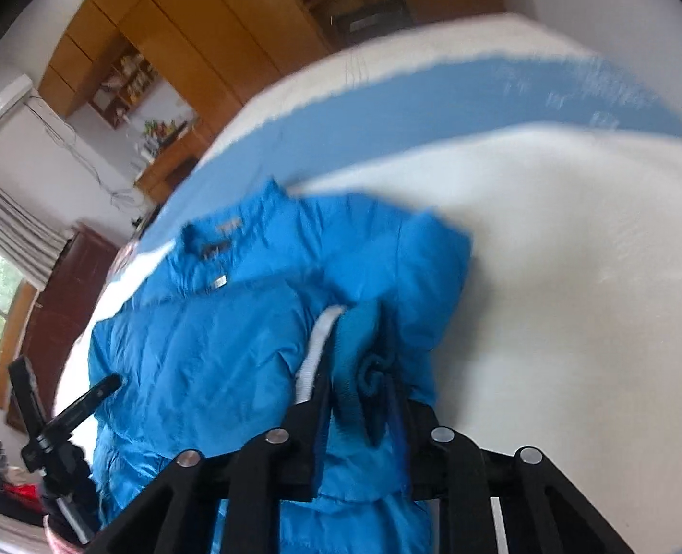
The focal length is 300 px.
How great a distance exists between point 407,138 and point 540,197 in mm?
157

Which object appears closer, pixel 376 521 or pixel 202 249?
pixel 376 521

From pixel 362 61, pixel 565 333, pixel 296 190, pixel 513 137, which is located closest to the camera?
pixel 565 333

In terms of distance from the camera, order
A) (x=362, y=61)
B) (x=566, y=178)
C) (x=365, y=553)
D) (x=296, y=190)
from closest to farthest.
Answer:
(x=365, y=553)
(x=566, y=178)
(x=296, y=190)
(x=362, y=61)

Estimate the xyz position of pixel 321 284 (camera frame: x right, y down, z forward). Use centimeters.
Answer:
(-1.2, 0.5, 18.4)

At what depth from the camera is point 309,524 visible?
0.11m

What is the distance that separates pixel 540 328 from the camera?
0.416ft

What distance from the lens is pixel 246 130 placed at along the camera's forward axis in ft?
2.05

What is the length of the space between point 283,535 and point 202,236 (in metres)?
0.33

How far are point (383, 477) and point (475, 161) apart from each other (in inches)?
9.30

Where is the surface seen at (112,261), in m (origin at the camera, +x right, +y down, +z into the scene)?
(-1.926, -0.184, 1.948)

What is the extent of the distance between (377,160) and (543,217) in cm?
17.0

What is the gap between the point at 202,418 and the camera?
148 mm

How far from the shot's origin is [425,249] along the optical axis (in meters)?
0.14

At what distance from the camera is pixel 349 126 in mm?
355

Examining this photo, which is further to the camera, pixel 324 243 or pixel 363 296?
pixel 324 243

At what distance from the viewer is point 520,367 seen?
122 millimetres

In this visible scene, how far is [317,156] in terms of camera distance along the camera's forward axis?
1.124ft

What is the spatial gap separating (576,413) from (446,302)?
0.288 feet

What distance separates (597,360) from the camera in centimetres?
10.2

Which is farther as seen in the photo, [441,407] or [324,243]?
[324,243]

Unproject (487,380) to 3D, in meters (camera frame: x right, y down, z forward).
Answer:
(0.072, 0.050, 0.127)

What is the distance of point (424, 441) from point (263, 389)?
0.10m
